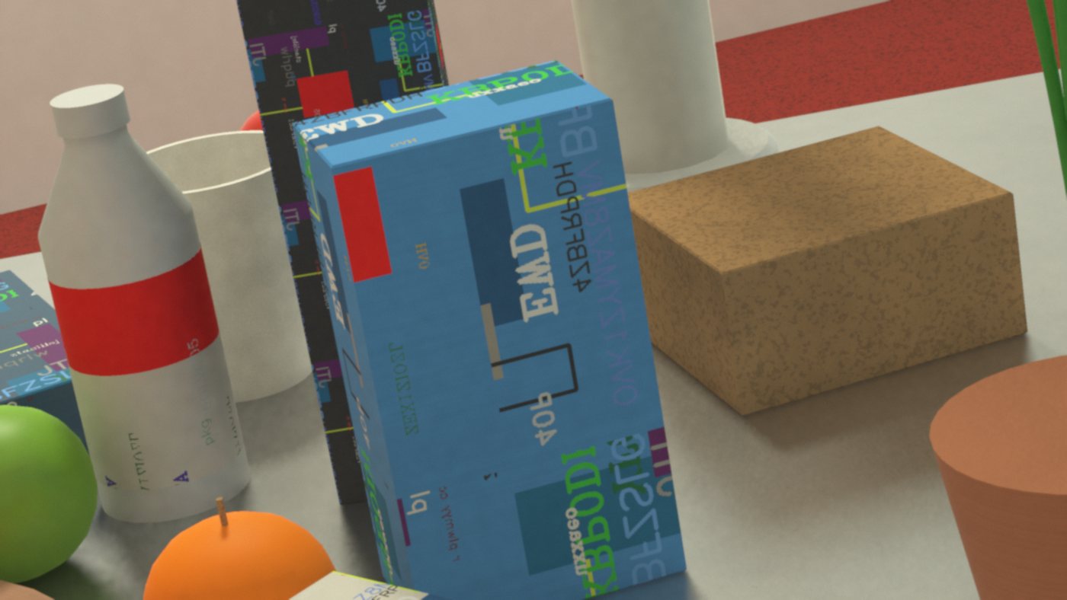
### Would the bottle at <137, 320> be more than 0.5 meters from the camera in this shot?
Yes.

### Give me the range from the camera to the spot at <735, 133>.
1.375 meters.

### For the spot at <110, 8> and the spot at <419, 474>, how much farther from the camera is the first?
3.531 meters.

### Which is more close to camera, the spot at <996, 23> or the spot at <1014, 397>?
The spot at <1014, 397>.

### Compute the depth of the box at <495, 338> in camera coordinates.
0.951 meters.

